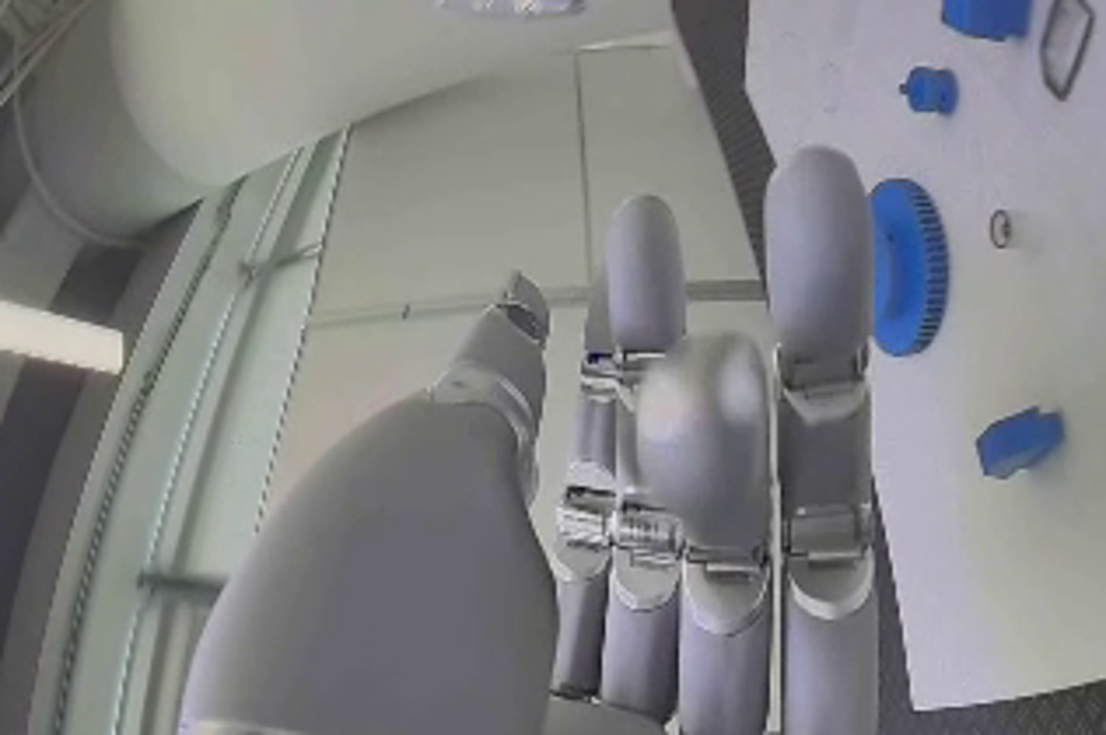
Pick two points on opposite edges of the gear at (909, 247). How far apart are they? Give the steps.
True span ≈ 5.6 cm
Opposite edges: (908, 179), (913, 351)
Apparent span = √((913 - 908)² + (351 - 179)²) = 172 px
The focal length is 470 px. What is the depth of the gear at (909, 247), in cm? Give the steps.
Depth = focal length × true span / apparent span = 470 × 5.6 / 172 = 15.3 cm
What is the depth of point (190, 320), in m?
1.822
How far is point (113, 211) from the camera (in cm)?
149.3
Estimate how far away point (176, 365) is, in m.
1.756
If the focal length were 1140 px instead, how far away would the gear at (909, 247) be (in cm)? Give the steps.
Depth = focal length × true span / apparent span = 1140 × 5.6 / 172 = 37.1 cm
